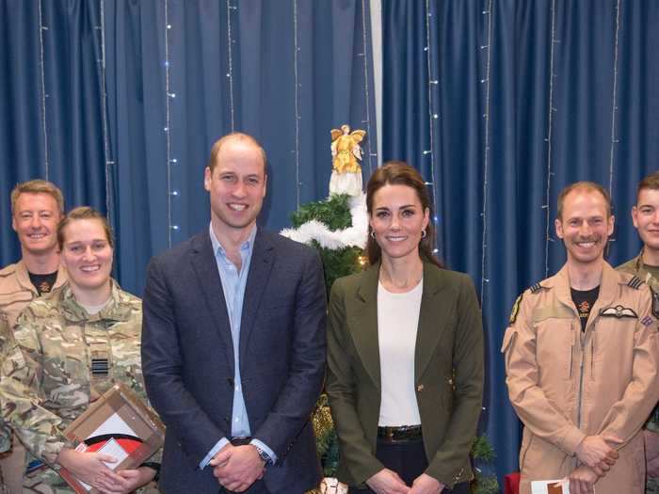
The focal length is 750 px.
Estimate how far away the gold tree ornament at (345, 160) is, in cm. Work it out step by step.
Edge pixels: (348, 125), (344, 194)
Real span ≈ 36.6 cm
Span in the image = √((348 - 344)² + (194 - 125)²) = 69 px
Depth = focal length × real span / span in the image = 750 × 36.6 / 69 = 397.8 cm
